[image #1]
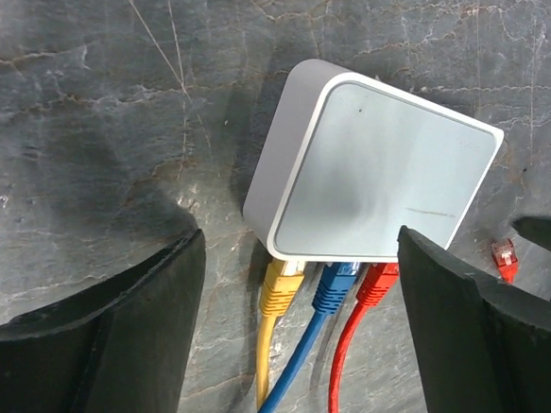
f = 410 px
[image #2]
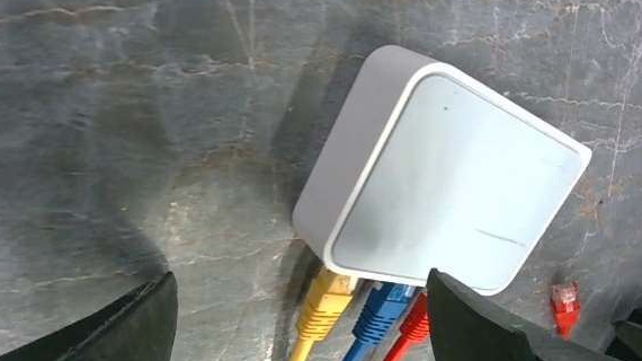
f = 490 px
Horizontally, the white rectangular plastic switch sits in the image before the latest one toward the right.
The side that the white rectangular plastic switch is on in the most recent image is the right.
